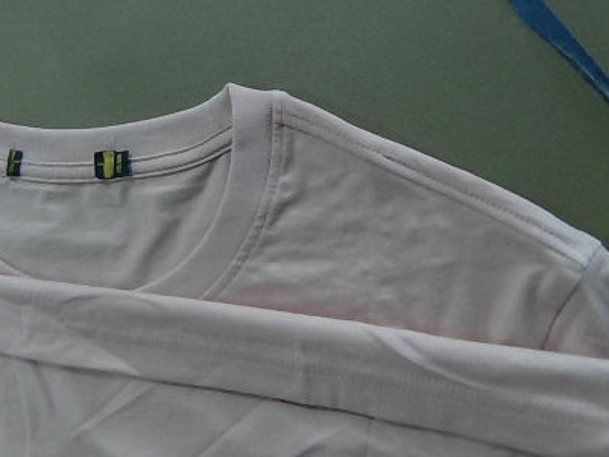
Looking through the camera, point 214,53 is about 29.3 cm away.
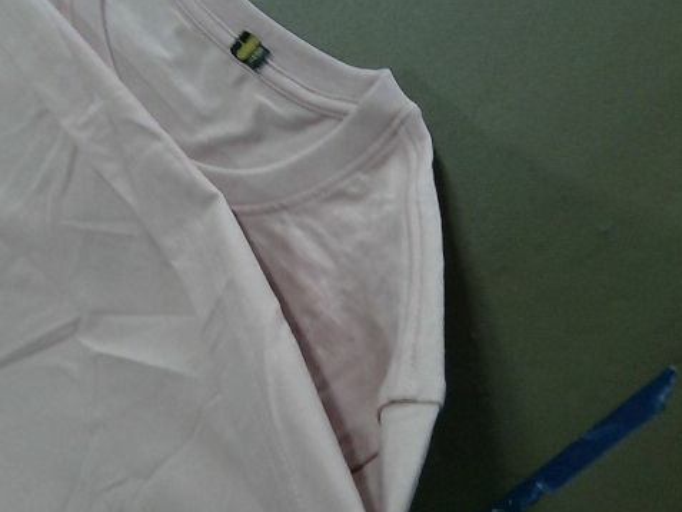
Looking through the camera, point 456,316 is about 26.9 cm away.
